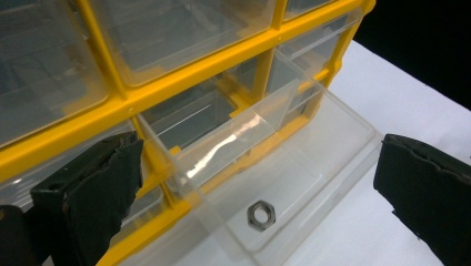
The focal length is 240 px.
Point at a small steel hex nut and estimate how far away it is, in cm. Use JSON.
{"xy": [257, 224], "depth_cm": 18.5}
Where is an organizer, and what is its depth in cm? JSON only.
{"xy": [200, 73], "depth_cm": 15.5}
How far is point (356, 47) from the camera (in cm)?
53.5
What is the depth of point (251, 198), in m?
0.326
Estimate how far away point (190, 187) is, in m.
0.137
